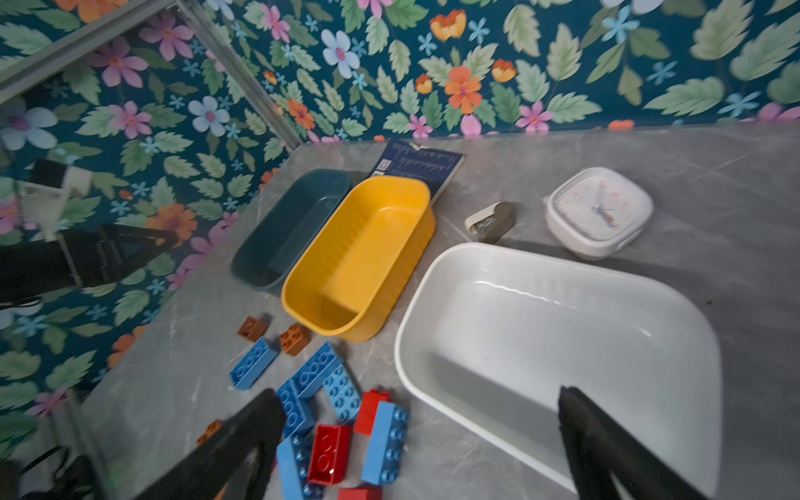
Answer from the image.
Width-wise, the small white square clock comes in at 10.2 centimeters.
Looking through the camera, the dark teal tub at [273, 247] is about 55.1 centimeters away.
